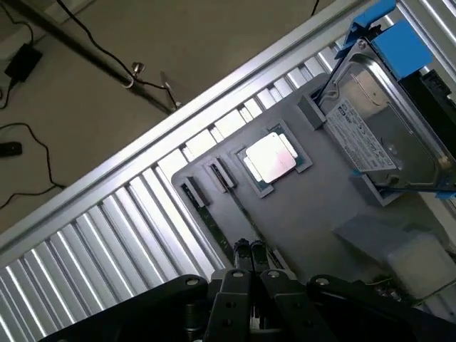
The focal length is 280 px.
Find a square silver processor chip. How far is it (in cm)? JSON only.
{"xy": [269, 158], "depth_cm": 28.4}
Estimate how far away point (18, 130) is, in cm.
136.4
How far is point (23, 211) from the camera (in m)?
1.33
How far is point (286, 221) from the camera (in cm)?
29.2
